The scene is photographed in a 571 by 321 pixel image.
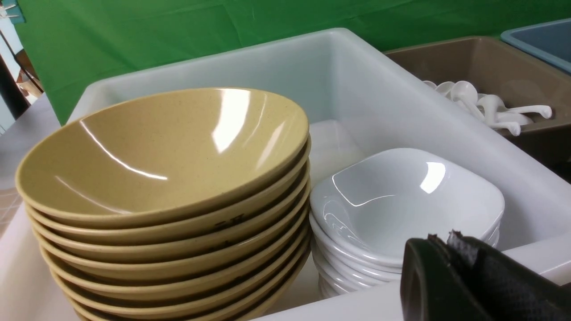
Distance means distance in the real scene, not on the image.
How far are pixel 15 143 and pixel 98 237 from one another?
2.480 ft

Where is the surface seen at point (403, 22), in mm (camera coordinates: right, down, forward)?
(190, -237, 666)

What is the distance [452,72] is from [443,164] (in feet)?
1.401

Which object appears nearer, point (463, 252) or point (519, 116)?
point (463, 252)

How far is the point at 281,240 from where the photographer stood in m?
0.281

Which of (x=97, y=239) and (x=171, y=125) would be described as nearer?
(x=97, y=239)

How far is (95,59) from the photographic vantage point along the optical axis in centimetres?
63.6

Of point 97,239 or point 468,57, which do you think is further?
point 468,57

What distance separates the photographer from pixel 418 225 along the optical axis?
31.5cm

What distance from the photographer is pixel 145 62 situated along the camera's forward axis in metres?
0.648

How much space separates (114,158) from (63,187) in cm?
6.3

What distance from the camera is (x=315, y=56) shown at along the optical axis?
0.641m

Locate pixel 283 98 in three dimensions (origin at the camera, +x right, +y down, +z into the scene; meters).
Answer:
(-0.003, -0.061, 0.368)

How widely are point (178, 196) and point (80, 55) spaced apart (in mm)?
388

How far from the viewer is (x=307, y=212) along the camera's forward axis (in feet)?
1.028

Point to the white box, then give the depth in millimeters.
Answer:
[357, 49], 562 millimeters

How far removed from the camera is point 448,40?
69.1 centimetres

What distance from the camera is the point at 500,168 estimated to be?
0.305m
